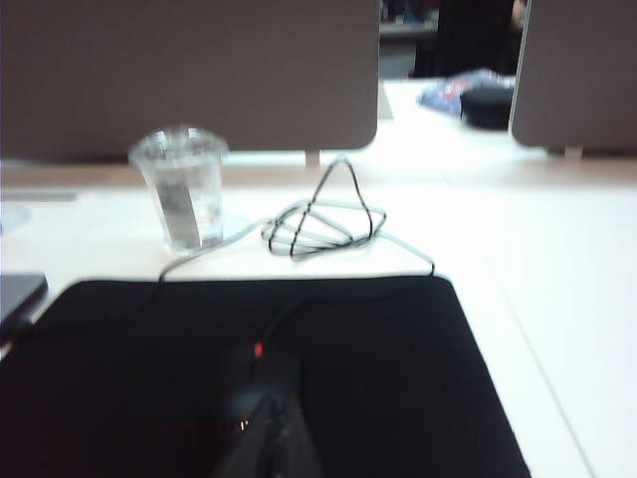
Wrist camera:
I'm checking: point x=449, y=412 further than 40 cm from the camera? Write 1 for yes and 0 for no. 0
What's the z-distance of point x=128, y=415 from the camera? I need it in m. about 0.294 m
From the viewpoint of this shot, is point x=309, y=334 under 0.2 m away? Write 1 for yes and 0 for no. 0
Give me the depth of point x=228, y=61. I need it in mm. about 648 mm
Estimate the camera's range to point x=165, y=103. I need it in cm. about 68.4 cm
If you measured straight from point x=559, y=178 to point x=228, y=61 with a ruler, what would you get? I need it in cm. about 49.6 cm
